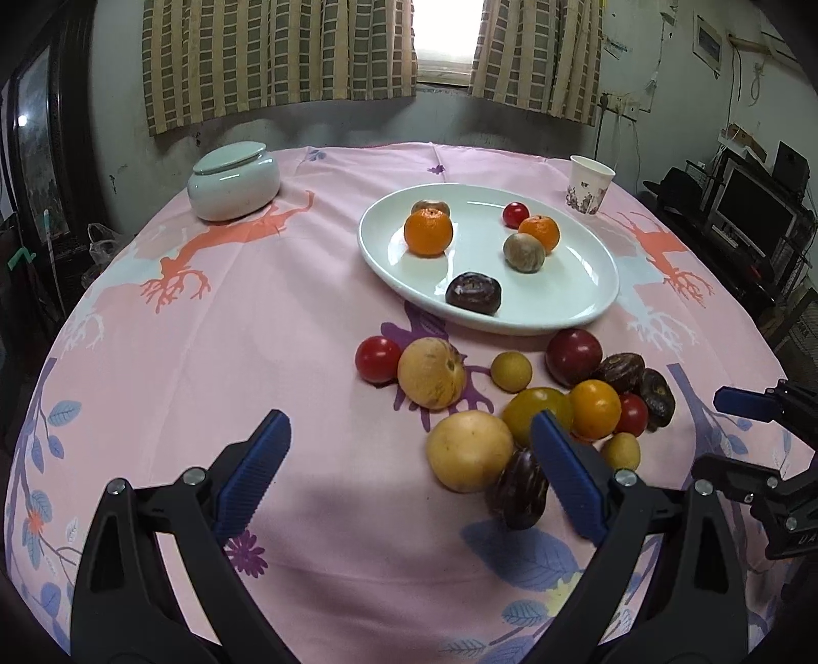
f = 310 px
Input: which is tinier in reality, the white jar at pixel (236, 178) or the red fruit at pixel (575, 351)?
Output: red fruit
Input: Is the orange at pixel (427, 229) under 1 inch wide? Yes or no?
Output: no
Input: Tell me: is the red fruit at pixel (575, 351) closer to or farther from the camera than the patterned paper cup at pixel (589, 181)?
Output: closer
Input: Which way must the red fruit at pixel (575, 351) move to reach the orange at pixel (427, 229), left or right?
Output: left
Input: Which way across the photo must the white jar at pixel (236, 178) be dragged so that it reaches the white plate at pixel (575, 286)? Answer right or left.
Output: right
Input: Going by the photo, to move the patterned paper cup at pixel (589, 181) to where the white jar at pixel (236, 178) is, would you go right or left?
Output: left
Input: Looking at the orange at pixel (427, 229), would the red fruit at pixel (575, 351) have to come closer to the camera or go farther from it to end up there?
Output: farther
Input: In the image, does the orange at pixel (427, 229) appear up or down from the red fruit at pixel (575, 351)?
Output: up
